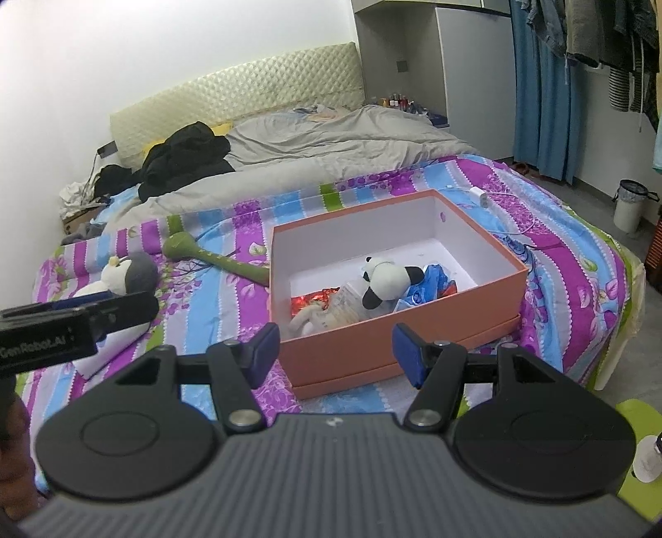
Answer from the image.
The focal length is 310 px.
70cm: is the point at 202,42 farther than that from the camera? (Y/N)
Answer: Y
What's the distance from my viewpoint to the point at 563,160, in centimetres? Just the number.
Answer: 169
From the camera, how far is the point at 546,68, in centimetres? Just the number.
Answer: 144
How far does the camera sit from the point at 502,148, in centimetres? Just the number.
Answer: 208
